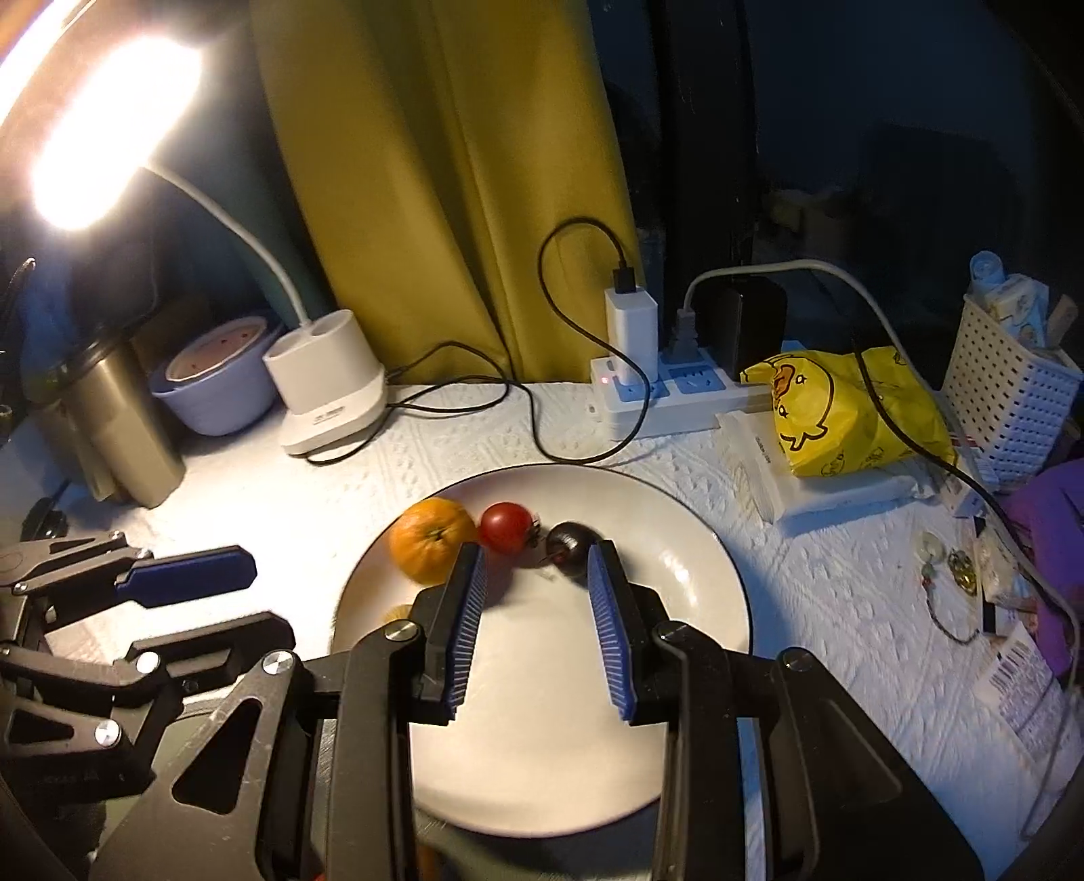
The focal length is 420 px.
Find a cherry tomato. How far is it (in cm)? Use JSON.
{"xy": [506, 527], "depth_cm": 19.6}
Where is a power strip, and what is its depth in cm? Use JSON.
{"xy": [690, 393], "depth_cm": 26.5}
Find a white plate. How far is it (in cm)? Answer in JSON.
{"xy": [536, 753], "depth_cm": 13.0}
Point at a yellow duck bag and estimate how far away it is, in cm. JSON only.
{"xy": [830, 429], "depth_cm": 18.0}
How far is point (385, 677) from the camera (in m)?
0.064
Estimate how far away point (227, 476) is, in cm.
29.3
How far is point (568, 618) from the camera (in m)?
0.178
